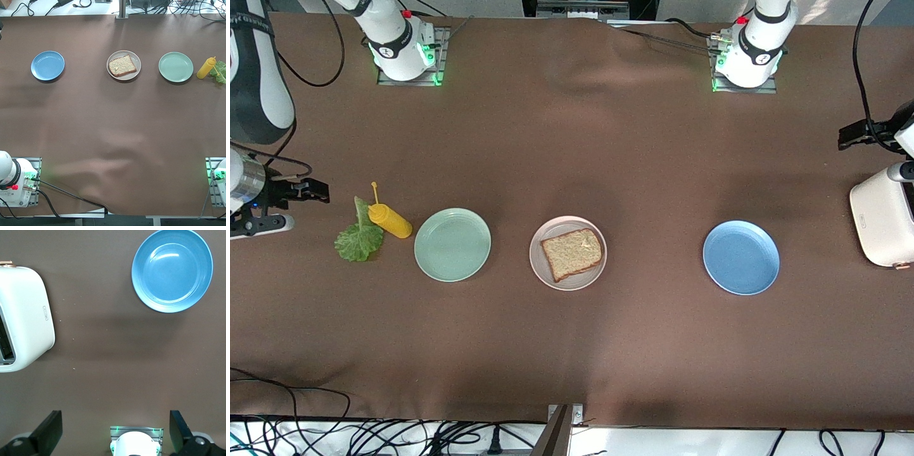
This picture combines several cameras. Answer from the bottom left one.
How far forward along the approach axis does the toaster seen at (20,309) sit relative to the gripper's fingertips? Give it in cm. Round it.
Roughly 23 centimeters ahead of the tips.
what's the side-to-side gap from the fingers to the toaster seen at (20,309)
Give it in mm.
Around 215 millimeters left.
